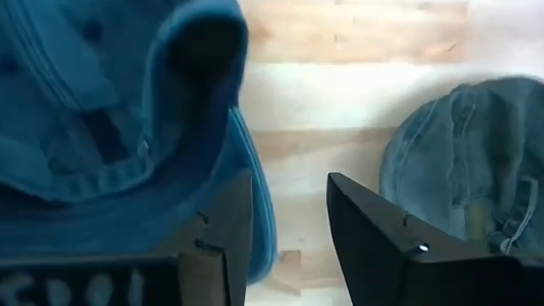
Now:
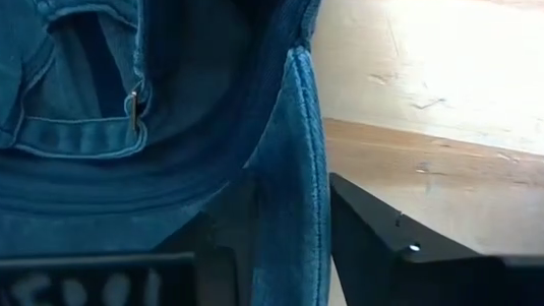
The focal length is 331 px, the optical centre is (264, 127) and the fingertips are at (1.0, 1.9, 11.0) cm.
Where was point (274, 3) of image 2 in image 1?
[215, 80]
